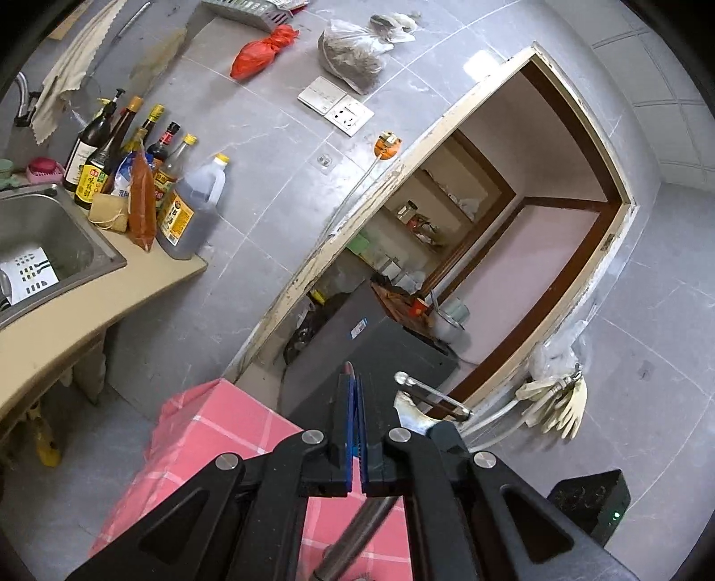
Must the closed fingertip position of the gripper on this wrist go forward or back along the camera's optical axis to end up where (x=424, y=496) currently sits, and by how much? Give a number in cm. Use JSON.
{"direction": "back", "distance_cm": 7.7}

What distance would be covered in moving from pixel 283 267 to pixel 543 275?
1199 millimetres

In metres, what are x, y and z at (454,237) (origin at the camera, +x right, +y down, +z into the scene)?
(0.779, -0.569, 1.970)

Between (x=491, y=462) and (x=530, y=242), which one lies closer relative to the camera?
(x=491, y=462)

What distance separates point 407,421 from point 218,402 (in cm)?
33.1

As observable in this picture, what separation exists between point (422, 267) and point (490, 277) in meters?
0.59

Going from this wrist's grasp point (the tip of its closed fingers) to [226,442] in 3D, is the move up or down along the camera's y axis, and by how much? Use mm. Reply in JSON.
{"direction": "down", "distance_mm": 142}

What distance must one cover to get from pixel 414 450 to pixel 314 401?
4.057 ft

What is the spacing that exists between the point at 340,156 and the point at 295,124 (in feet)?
0.45

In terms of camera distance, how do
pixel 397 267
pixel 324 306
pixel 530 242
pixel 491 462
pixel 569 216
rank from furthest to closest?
pixel 397 267, pixel 324 306, pixel 530 242, pixel 569 216, pixel 491 462

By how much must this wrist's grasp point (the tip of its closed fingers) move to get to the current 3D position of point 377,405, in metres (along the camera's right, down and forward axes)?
(0.009, 0.000, -0.034)

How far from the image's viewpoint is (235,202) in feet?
1.91

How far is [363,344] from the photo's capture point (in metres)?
1.13

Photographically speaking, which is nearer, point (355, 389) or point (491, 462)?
point (491, 462)

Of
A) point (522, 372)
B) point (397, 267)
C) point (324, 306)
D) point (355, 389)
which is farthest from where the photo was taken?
point (397, 267)

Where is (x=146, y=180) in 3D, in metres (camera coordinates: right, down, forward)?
(-0.381, -0.242, 0.359)

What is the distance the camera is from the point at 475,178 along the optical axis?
5.935 feet

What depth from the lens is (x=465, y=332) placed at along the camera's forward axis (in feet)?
4.66

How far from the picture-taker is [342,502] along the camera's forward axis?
0.35 m

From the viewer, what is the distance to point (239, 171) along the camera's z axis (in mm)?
553

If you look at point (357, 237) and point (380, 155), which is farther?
point (357, 237)

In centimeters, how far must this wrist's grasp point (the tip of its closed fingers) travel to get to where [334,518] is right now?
32.3

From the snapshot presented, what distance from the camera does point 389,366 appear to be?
1.19 meters

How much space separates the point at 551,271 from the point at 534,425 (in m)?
0.77

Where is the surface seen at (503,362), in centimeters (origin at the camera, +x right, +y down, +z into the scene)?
(52.8, 17.9, 85.1)

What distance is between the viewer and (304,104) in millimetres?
502

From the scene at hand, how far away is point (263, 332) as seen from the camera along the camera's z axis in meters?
0.72
